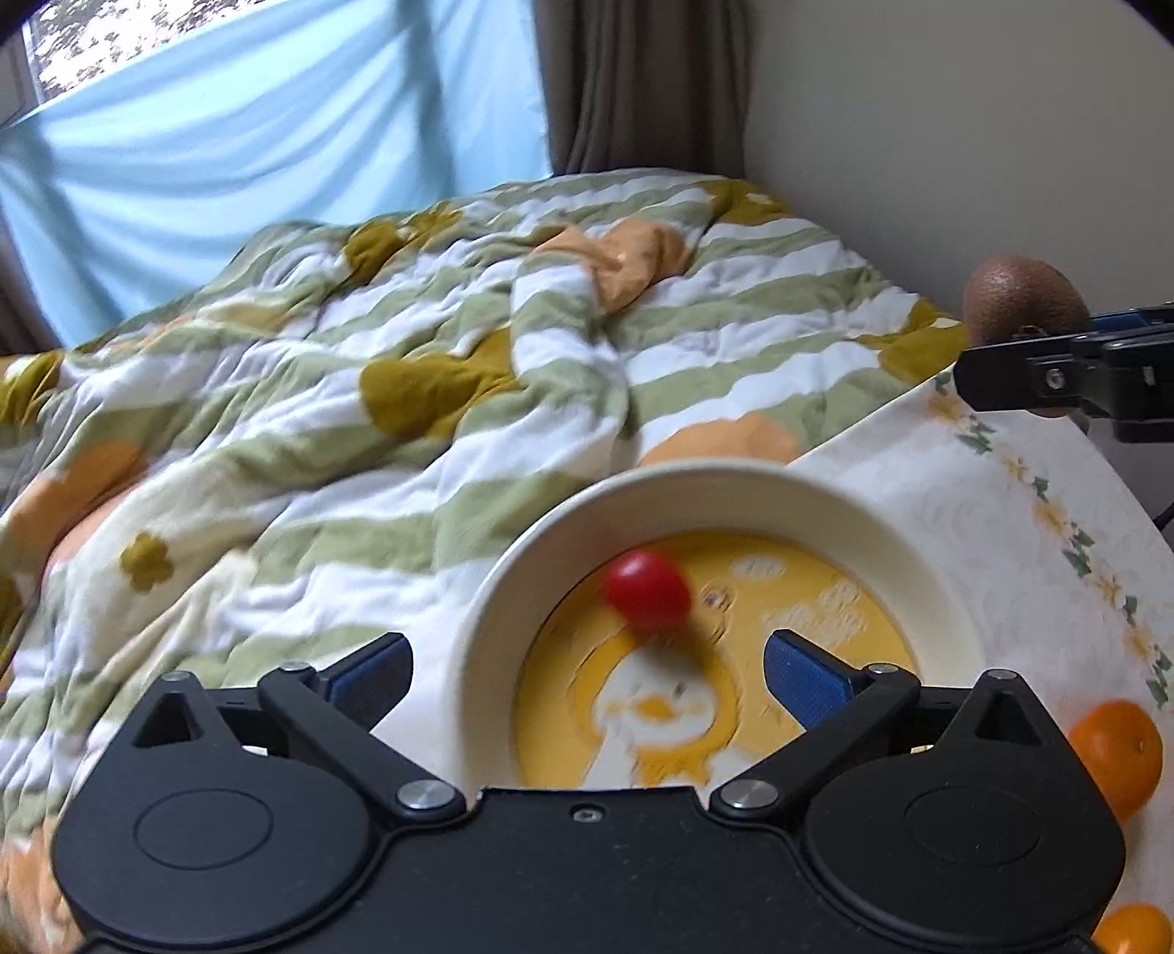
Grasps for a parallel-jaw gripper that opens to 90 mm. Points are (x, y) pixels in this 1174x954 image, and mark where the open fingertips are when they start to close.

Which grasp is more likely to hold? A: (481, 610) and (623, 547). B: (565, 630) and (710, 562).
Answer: B

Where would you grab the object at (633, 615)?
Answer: [[571, 636], [718, 578]]

